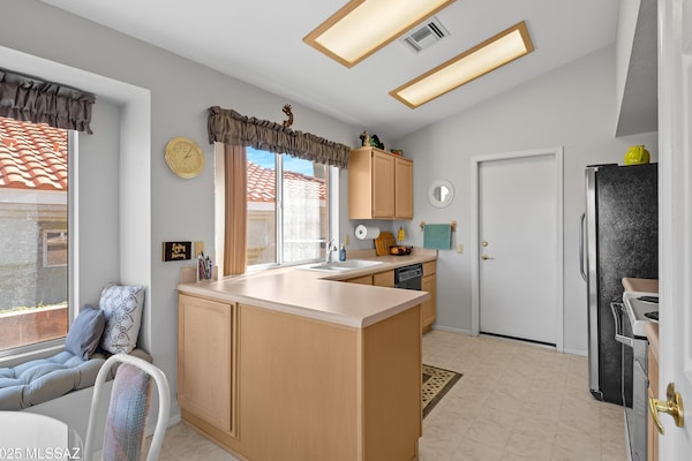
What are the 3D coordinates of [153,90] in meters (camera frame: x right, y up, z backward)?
(-1.22, 0.89, -2.22)

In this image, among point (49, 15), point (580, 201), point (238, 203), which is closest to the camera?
point (49, 15)

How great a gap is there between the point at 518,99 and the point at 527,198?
1.06 meters

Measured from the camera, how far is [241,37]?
226 centimetres

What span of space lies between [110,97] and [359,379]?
2360 millimetres

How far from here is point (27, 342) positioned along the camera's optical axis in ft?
6.97

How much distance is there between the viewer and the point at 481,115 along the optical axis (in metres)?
3.90

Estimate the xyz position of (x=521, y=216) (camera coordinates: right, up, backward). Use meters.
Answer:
(1.89, 0.15, -3.73)

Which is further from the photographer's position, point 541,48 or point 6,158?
point 541,48

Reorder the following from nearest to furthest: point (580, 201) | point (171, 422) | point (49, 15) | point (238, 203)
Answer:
1. point (49, 15)
2. point (171, 422)
3. point (238, 203)
4. point (580, 201)

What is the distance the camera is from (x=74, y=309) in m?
2.30

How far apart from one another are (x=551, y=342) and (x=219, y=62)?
399 centimetres

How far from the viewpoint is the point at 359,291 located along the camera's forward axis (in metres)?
2.00

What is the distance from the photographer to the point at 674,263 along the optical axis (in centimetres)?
70

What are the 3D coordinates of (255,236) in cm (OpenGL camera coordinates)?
(-78, -6, -304)

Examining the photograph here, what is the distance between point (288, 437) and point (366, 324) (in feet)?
2.47

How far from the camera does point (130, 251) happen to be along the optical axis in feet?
7.76

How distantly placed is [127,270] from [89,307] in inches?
12.2

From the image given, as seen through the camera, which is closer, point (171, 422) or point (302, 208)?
point (171, 422)

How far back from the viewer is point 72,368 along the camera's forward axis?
1.93m

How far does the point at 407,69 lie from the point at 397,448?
2.80 m

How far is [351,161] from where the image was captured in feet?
12.8

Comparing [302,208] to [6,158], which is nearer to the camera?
[6,158]
